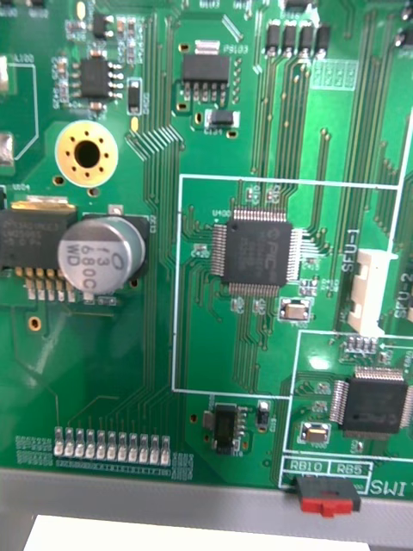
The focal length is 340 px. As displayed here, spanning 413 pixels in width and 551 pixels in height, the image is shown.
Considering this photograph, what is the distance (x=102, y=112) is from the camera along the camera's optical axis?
0.05 metres

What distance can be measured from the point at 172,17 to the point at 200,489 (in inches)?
3.06

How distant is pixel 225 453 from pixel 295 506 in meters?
0.02

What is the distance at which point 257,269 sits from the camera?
5.2 cm

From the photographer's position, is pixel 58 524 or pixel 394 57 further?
pixel 58 524

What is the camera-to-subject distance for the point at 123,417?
0.198 feet

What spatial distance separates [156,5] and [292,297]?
46mm

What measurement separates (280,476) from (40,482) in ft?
0.15

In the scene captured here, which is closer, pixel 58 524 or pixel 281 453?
pixel 281 453

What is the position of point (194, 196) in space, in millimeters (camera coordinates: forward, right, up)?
(51, -1, 12)

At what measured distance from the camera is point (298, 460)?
2.38 inches

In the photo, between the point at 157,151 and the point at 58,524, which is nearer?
the point at 157,151

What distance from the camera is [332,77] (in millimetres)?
47

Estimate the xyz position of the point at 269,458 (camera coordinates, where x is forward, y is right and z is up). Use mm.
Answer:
(61, 12, -33)

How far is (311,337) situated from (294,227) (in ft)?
0.06

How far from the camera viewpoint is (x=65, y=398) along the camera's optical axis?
6.0 cm

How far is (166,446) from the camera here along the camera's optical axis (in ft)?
0.20

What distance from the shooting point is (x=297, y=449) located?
60 millimetres

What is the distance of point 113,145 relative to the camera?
0.164ft

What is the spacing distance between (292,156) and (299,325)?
0.086 feet

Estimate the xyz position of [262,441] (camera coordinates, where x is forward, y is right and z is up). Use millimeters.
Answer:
(60, 11, -29)
